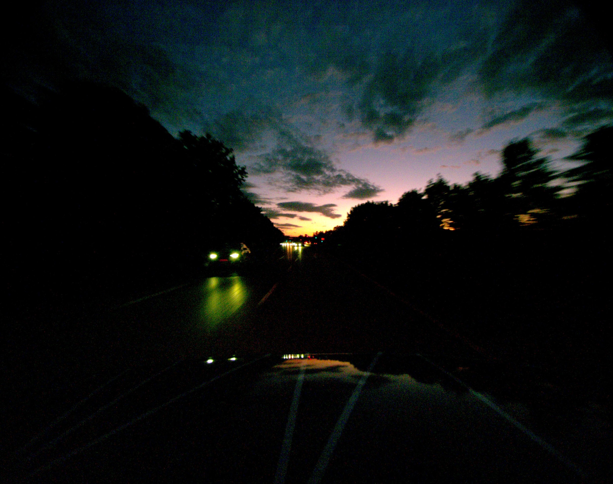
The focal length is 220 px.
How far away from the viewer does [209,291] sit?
7.65 metres

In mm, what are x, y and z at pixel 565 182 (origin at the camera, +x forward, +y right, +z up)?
(14117, 16889, 4033)

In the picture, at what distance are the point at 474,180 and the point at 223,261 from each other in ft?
91.3

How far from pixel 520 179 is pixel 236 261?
24113 millimetres

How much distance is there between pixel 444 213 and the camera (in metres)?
29.2

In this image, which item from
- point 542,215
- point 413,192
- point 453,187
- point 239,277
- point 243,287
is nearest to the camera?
point 243,287

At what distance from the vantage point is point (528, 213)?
19188mm

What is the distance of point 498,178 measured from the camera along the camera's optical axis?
18947 millimetres

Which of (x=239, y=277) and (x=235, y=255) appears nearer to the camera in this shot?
(x=239, y=277)

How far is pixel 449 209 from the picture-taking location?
2887 centimetres

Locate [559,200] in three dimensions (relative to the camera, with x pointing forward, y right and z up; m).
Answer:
(15.52, 18.17, 3.18)

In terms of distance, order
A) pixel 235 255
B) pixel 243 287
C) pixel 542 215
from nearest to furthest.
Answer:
pixel 243 287
pixel 235 255
pixel 542 215

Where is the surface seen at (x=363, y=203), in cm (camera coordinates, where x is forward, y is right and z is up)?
(6261, 1633, 1199)

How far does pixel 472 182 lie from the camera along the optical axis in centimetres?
2491

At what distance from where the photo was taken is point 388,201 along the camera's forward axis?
52.3 meters

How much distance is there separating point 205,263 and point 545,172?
30631 mm

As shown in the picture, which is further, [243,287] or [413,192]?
[413,192]

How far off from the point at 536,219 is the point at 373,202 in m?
43.8

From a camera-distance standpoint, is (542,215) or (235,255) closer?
(235,255)

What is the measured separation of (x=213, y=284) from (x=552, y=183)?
91.3ft

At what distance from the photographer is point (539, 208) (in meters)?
19.5

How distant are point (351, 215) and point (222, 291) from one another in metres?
60.2

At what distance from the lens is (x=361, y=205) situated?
2458 inches
